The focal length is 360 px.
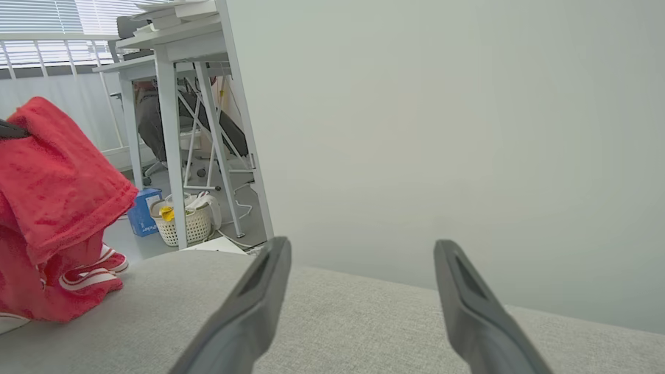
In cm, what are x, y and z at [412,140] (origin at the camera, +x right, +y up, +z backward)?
(11.8, 6.9, -53.6)

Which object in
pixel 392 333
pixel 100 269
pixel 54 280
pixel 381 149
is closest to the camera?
pixel 392 333

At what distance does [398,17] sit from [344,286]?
35.8cm

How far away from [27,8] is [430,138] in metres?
2.86

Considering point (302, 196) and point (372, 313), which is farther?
point (302, 196)

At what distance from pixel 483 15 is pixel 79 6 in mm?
2953

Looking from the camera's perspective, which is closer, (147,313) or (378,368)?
(378,368)

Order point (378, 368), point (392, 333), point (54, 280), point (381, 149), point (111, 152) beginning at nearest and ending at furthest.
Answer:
point (378, 368) < point (392, 333) < point (54, 280) < point (381, 149) < point (111, 152)

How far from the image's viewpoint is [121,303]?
410mm

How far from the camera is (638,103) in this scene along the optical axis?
0.37 metres

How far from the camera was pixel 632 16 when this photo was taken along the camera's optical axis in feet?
1.15

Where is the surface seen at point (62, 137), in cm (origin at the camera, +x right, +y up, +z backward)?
(-23.8, 4.4, -33.0)

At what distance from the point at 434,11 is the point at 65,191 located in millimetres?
447

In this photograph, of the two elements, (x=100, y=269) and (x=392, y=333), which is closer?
(x=392, y=333)

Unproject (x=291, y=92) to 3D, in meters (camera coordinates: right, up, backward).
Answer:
(-0.069, 0.163, -0.644)

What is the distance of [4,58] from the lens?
222.8 centimetres

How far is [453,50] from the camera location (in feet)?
1.53

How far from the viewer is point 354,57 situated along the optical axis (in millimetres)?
553

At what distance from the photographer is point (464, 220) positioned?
1.709 feet

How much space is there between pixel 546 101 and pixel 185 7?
74.7 cm

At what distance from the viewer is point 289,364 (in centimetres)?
27.2

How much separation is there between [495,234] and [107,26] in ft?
10.00

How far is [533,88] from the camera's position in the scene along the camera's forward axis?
423mm
